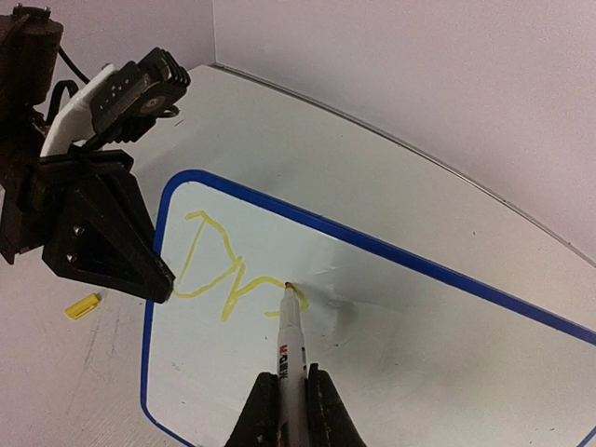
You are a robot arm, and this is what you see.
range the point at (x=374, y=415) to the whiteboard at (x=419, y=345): 2.2 inches.
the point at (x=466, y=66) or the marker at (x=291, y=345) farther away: The point at (x=466, y=66).
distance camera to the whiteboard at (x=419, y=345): 5.3 inches.
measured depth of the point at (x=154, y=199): 15.6 inches.
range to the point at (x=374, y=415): 6.0 inches.
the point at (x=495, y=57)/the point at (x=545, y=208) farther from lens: The point at (x=545, y=208).
